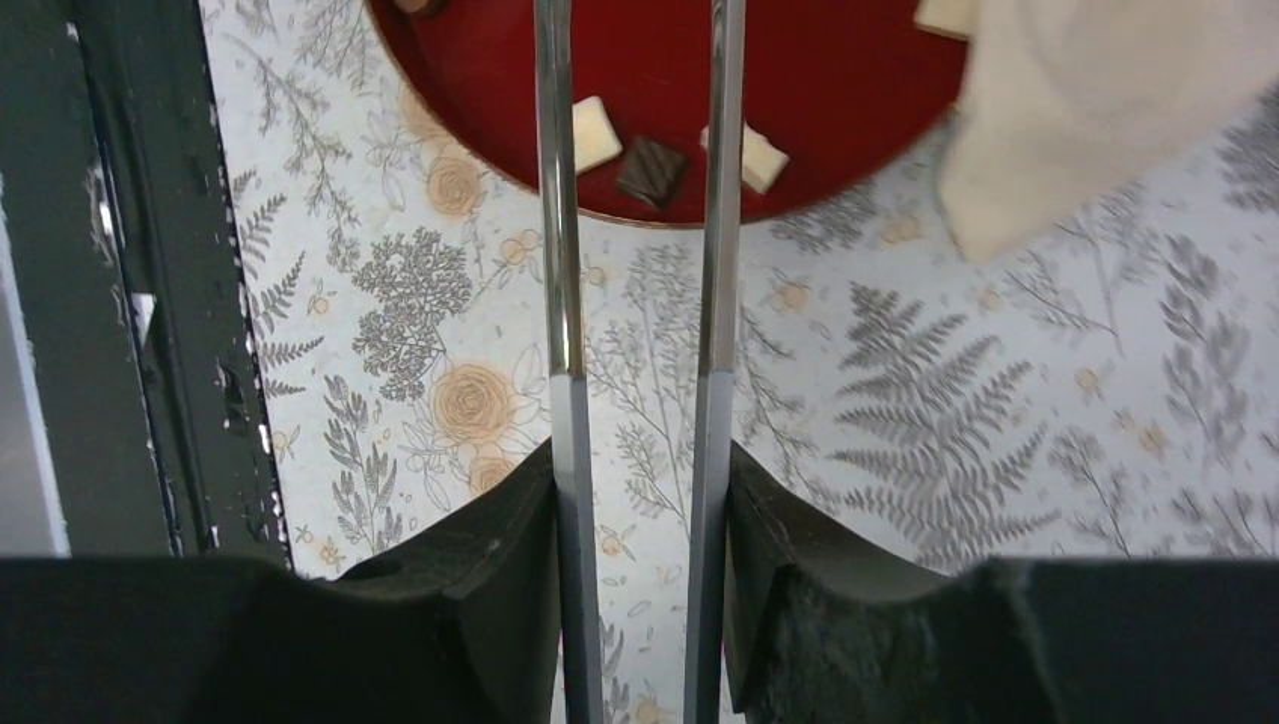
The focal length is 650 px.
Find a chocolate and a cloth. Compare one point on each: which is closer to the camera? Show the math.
Chocolate: pixel (655, 165), depth ≈ 28.7 cm
Cloth: pixel (1103, 79), depth ≈ 25.1 cm
Comparison: 25.1 < 28.7
Closer: cloth
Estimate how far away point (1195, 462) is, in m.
0.296
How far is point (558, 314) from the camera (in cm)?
11.2
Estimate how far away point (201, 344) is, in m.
0.329
